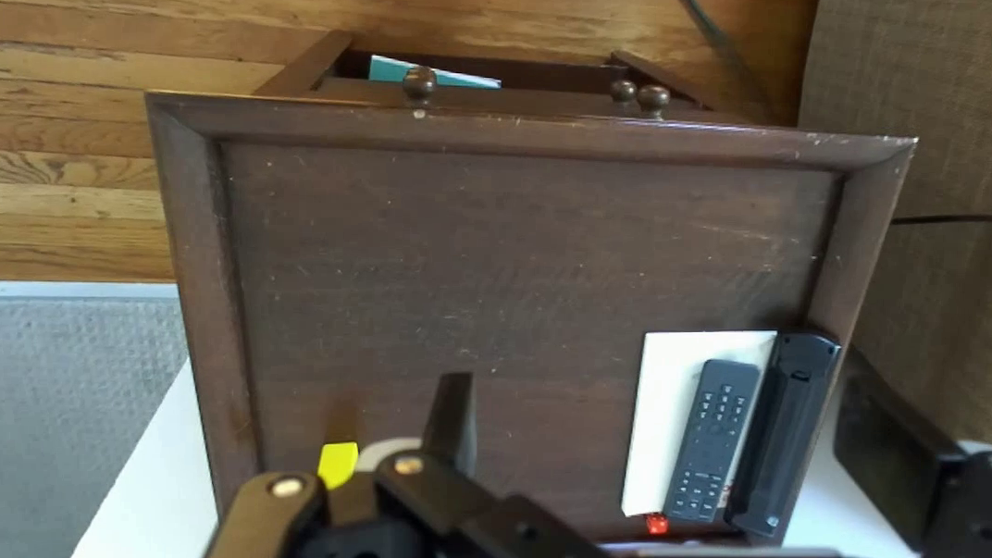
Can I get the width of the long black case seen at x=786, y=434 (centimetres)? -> 4.9 cm.
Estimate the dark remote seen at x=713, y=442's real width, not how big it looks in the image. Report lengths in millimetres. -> 49 mm.
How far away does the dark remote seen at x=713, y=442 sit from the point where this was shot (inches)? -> 21.8 in.
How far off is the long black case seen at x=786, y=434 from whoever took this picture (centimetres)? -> 53.8 cm.
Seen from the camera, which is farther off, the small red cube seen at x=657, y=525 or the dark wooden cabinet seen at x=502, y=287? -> The small red cube.
